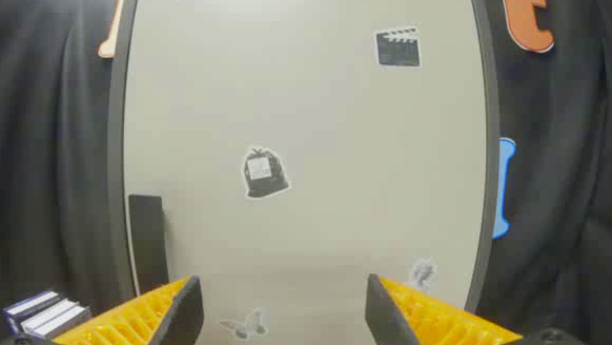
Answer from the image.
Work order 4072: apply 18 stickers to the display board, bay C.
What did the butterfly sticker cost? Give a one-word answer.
Unknown
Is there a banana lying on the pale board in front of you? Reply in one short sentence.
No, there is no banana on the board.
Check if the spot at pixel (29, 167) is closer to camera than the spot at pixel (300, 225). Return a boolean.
false
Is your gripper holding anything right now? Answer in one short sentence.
No, my gripper is open and isn't holding anything.
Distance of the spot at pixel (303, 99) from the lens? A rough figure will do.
The spot at pixel (303, 99) sits about 23 cm away.
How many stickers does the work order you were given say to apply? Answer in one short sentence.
The work order says to apply 18 stickers.
